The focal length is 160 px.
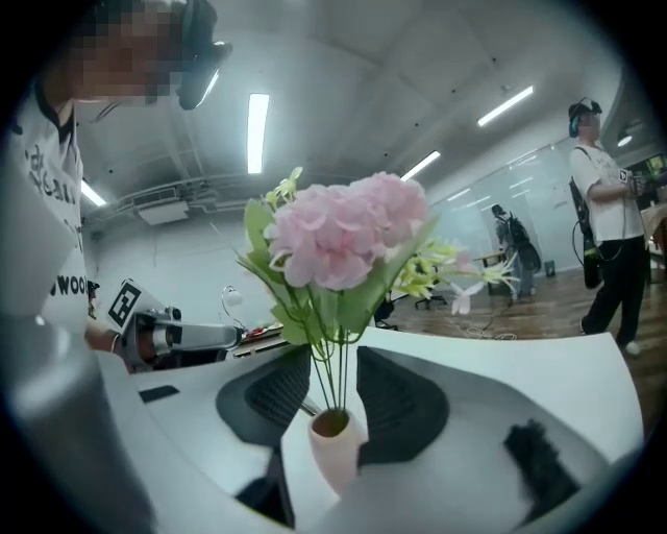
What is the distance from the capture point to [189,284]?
2.452 metres

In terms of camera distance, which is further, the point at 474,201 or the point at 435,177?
the point at 435,177

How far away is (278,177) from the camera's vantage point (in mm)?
3121

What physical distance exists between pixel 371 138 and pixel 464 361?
12.625ft

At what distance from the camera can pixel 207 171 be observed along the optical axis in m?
2.373

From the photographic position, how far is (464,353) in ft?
1.070

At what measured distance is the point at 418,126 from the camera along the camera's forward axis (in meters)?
2.496

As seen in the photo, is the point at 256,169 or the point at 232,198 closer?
the point at 256,169

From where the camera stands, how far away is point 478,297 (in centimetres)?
238.9

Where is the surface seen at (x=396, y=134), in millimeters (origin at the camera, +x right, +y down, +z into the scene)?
(1300, -2783, 2710)

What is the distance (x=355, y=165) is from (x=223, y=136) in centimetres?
297.9

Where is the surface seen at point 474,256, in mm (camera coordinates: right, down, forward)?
(3272, -175, 3022)

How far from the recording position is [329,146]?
2.859 metres

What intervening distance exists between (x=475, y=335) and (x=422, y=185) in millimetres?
4063

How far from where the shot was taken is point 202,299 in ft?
8.287

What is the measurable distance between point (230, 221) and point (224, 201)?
0.467m

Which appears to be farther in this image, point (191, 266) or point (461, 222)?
point (461, 222)

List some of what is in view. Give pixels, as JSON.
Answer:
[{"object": "vase", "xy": [336, 452]}, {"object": "stems", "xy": [332, 389]}]
